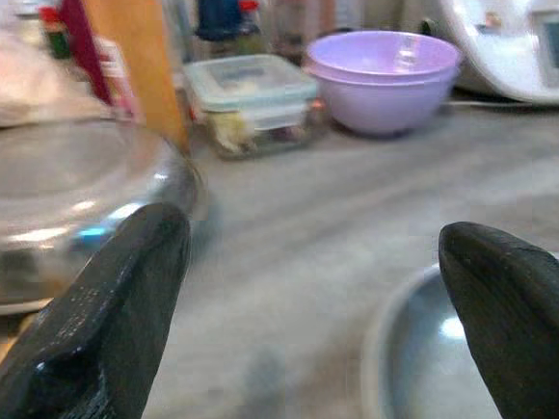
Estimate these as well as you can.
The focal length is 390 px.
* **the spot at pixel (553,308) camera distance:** 0.06 meters
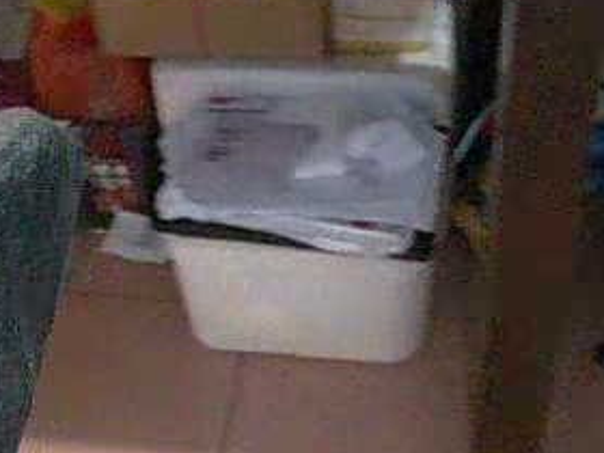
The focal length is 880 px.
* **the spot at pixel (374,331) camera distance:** 1.06 meters
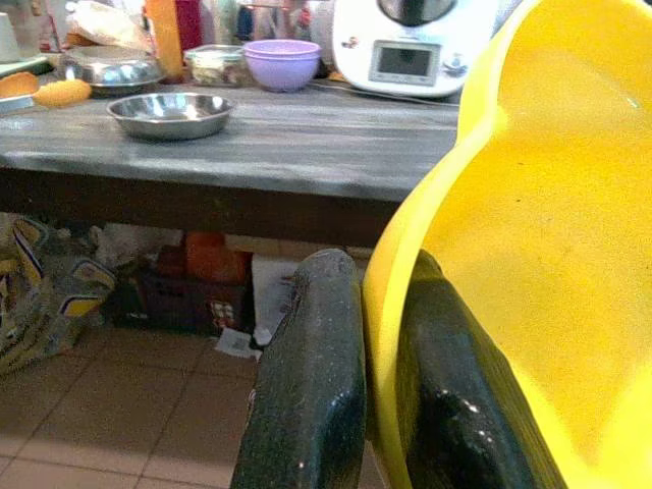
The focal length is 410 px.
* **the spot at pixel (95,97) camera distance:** 0.68 meters
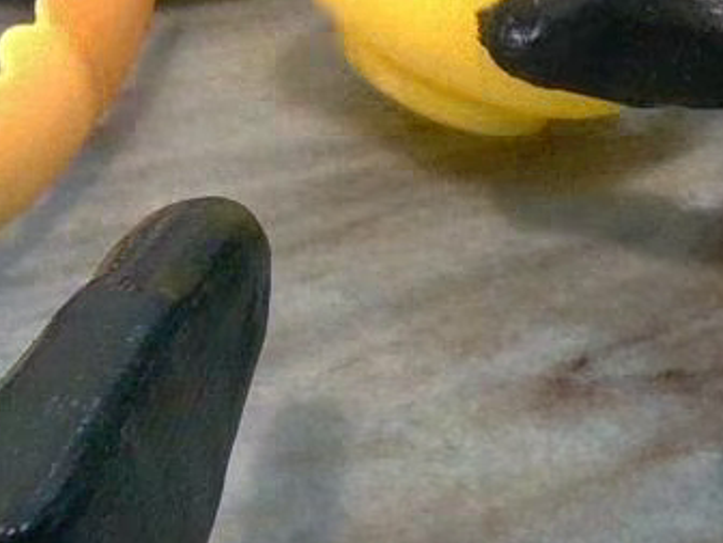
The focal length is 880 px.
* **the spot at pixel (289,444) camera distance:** 0.14 meters
